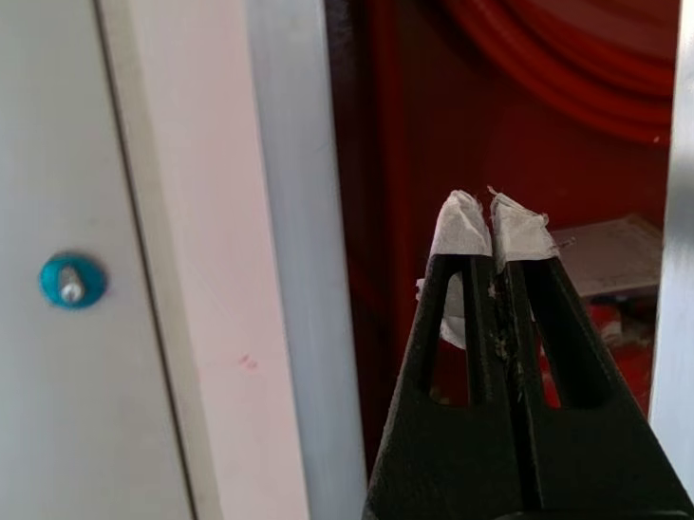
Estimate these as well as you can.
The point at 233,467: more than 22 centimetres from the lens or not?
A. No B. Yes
B.
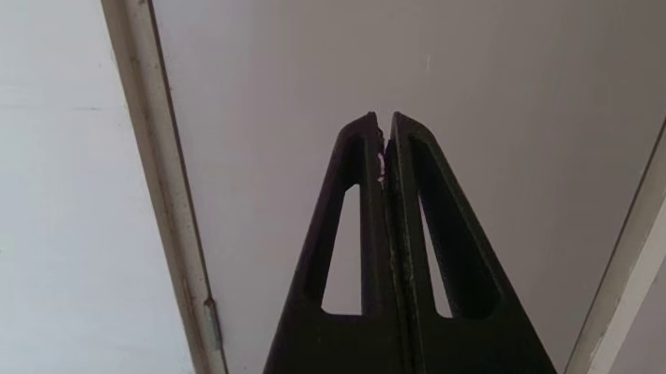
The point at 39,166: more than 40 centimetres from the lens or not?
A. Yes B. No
A.
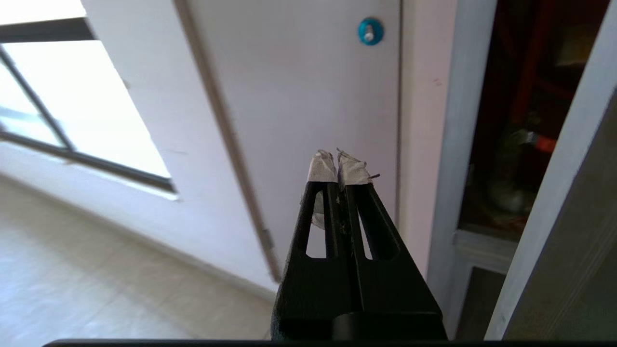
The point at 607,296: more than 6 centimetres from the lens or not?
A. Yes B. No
A.
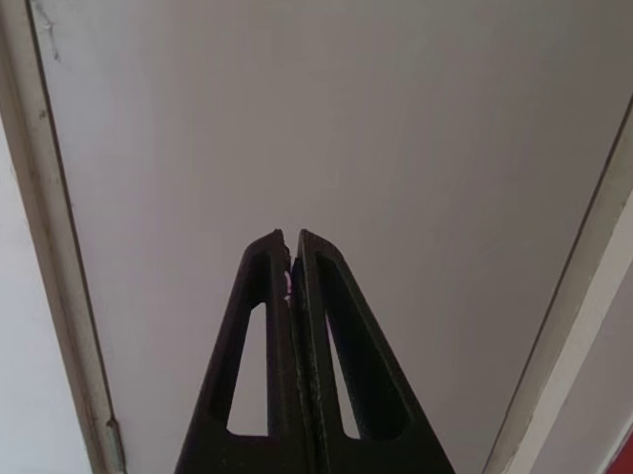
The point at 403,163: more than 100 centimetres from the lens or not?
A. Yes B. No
B.
